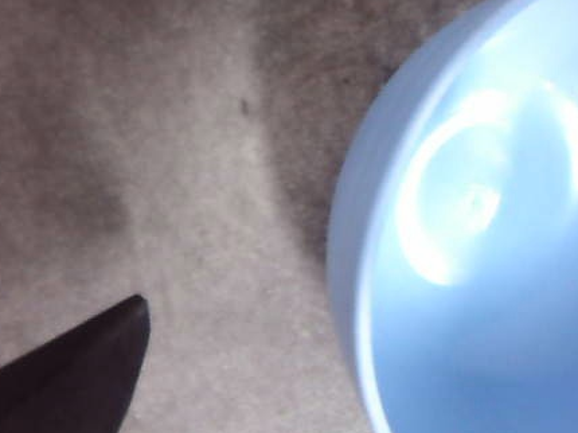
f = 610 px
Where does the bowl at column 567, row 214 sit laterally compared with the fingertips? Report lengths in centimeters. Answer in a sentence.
With respect to the gripper tips, the lateral displacement of the bowl at column 567, row 214 is 6.1 cm to the right.
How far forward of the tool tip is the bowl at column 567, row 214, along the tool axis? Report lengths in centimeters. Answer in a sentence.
The forward distance from the fingertips along the gripper's pointing direction to the bowl at column 567, row 214 is 7.6 cm.
